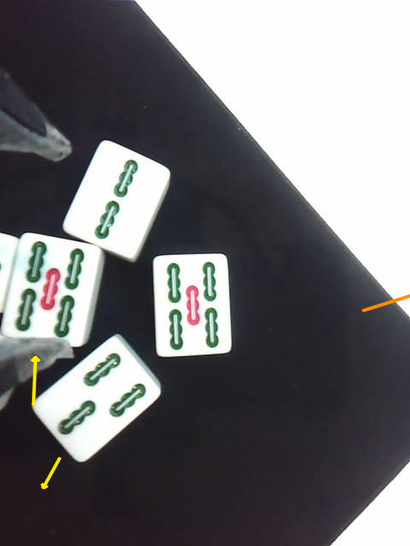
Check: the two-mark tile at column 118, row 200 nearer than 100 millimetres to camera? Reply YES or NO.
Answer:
NO
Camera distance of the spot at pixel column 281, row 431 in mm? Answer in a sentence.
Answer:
The spot at pixel column 281, row 431 sits 191 millimetres from the camera.
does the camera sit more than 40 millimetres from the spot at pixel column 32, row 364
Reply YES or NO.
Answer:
YES
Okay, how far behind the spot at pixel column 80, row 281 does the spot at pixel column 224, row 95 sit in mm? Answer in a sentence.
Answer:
Taking the spot at pixel column 80, row 281 as the reference, the spot at pixel column 224, row 95 is farther away by 38 millimetres.
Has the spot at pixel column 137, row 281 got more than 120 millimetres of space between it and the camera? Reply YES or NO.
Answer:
YES
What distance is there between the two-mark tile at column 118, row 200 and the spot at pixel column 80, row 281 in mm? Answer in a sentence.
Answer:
As the crow flies, the two-mark tile at column 118, row 200 to the spot at pixel column 80, row 281 is 38 millimetres.
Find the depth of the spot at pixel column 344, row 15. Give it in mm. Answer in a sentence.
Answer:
The range from the camera to the spot at pixel column 344, row 15 is 214 millimetres.
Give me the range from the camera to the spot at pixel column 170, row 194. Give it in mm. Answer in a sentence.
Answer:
The spot at pixel column 170, row 194 lies at roughly 192 millimetres from the camera.
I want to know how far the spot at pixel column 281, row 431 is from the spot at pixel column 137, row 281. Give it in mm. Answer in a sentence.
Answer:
In the real scene, the spot at pixel column 281, row 431 and the spot at pixel column 137, row 281 are separated by 102 millimetres, point to point.
